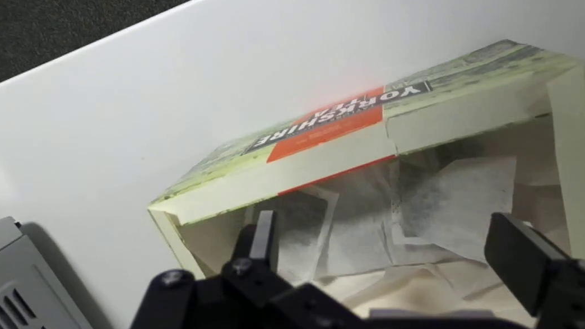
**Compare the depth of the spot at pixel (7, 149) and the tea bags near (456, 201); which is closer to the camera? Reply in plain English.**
In this photo, of the spot at pixel (7, 149) and the tea bags near (456, 201), the one closer to the camera is the tea bags near (456, 201).

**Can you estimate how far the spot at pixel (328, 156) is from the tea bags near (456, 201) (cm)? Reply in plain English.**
The segment joining the tea bags near (456, 201) and the spot at pixel (328, 156) has a length of 9.5 cm.

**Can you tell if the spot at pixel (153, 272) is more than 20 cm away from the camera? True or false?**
true

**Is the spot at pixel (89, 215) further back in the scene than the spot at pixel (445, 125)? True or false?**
true

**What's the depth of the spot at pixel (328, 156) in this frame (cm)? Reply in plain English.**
The spot at pixel (328, 156) lies at roughly 21.7 cm from the camera.

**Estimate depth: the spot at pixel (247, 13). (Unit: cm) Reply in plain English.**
The distance between the lens and the spot at pixel (247, 13) is 32.4 cm.

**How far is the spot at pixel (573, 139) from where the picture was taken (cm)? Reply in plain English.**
The estimated depth of the spot at pixel (573, 139) from the camera is 18.4 cm.

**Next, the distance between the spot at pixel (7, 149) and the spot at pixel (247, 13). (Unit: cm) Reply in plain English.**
The actual distance between the spot at pixel (7, 149) and the spot at pixel (247, 13) is close to 29.1 cm.

